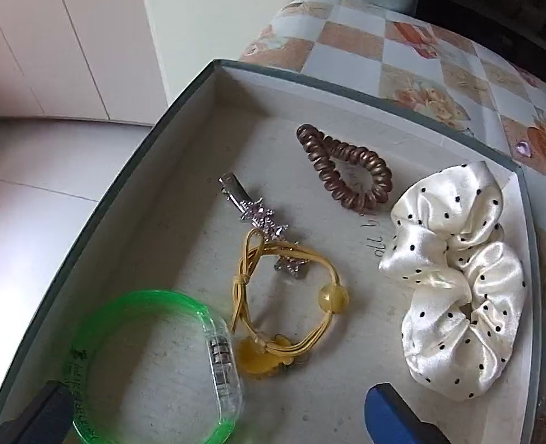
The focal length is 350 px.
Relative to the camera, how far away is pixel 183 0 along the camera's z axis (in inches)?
19.19

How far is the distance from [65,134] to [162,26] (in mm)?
712

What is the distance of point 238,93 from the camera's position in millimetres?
221

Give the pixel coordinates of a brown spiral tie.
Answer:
(346,174)

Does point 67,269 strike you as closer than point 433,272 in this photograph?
Yes

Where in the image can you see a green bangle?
(156, 383)

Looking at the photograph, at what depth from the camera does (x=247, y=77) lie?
0.690ft

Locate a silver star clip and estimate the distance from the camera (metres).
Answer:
[259, 213], 0.168 metres

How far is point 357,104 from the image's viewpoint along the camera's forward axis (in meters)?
0.204

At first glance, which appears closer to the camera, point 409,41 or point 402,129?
point 402,129

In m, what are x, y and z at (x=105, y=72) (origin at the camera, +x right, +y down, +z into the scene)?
(-0.424, -0.423, 0.802)

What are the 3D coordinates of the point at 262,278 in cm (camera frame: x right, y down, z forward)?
(-0.5, 2.6, 15.9)

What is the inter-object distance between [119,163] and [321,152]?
0.906 metres

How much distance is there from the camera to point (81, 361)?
12.5cm

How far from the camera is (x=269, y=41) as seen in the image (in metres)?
0.307

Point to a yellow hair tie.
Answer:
(286, 304)

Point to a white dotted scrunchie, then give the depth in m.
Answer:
[463, 282], 0.144 m

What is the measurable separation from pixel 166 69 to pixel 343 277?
0.611 metres

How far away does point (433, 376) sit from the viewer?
127 millimetres

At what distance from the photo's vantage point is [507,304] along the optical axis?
0.407ft

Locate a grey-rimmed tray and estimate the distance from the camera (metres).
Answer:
(123, 179), 0.150 metres

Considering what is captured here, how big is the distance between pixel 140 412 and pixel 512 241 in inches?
8.67
